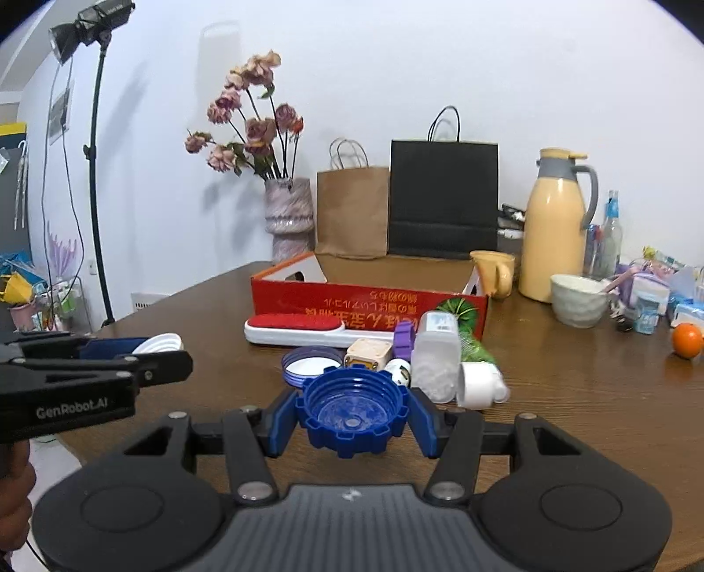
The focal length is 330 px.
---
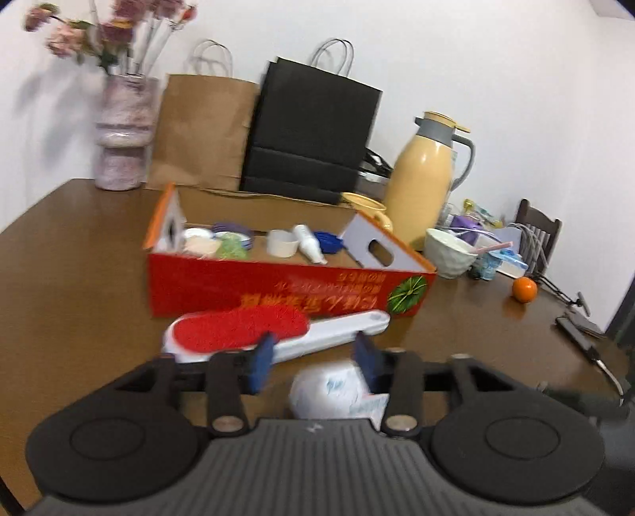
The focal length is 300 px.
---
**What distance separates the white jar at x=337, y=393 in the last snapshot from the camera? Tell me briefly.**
18.2 centimeters from the camera.

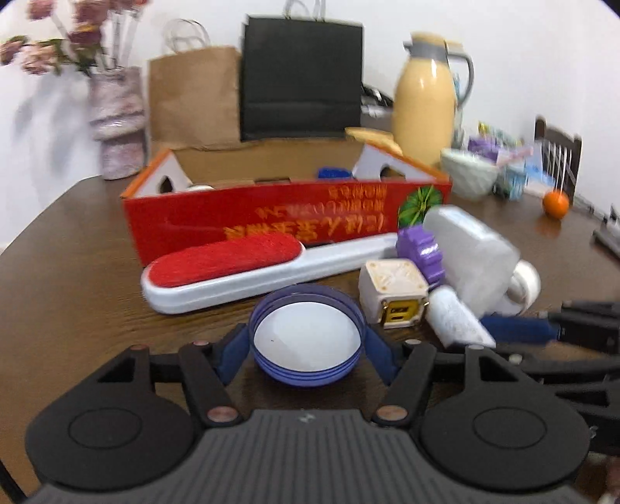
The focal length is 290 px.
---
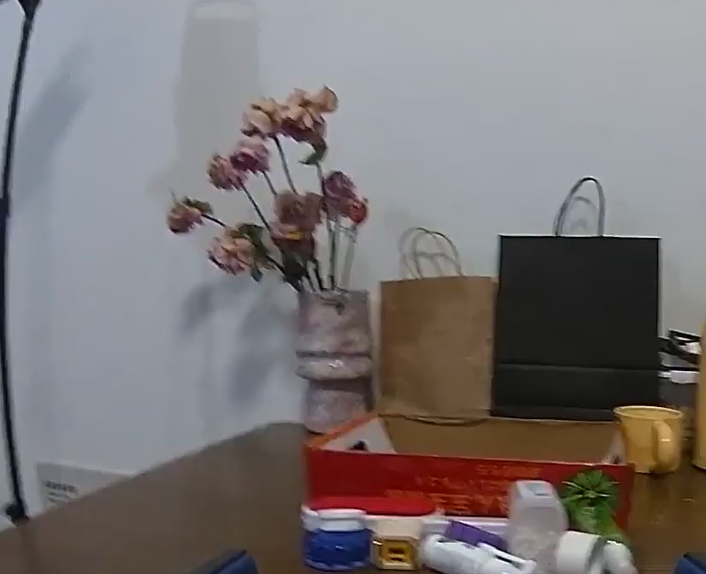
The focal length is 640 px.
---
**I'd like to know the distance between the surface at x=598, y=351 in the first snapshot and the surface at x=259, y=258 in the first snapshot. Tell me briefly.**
Somewhere around 94.0 centimeters.

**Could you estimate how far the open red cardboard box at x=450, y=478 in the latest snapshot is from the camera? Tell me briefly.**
58.2 centimeters from the camera.

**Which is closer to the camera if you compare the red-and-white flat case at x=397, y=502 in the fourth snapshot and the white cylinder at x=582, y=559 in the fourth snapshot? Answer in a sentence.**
I'd say the white cylinder.

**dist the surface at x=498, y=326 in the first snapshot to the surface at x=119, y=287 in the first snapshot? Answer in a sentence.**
The distance is about 159.1 centimeters.

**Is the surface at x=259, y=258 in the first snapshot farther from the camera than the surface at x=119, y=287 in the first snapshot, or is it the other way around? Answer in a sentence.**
I think the surface at x=119, y=287 in the first snapshot.

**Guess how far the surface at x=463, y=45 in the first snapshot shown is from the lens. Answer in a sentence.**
It's roughly 60.6 centimeters from the lens.

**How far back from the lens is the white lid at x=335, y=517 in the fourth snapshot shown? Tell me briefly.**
52.2 centimeters or so.

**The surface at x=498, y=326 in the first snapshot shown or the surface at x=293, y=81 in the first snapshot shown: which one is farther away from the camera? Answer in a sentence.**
It would be the surface at x=293, y=81 in the first snapshot shown.

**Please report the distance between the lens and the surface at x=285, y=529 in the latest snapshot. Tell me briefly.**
Approximately 59.1 centimeters.

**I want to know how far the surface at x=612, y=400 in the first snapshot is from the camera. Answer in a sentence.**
Its depth is about 26.4 centimeters.

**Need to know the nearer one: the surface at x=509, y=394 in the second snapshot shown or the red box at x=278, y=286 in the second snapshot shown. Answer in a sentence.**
The surface at x=509, y=394 in the second snapshot shown is in front.

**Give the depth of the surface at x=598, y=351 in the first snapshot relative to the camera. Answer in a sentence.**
The surface at x=598, y=351 in the first snapshot sits about 37.0 centimeters away.

